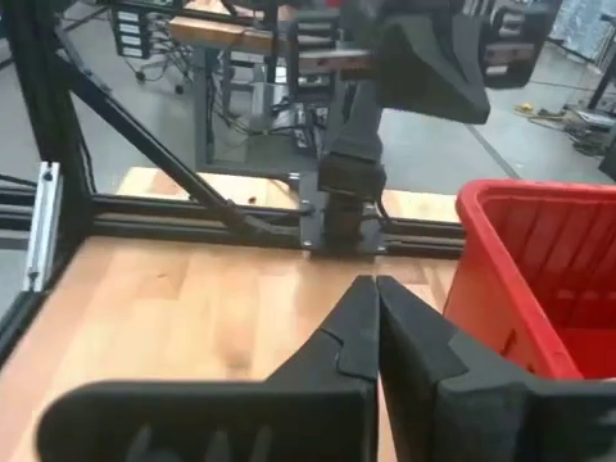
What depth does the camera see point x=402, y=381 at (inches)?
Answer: approximately 3.1 inches
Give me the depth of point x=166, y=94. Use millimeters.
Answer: approximately 3202 millimeters
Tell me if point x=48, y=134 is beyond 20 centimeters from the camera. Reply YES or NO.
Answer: YES
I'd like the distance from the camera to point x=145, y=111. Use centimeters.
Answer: approximately 290.4 centimeters
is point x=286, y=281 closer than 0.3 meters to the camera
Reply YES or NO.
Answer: NO
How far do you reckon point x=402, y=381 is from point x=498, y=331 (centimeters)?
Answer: approximately 26.5 centimeters
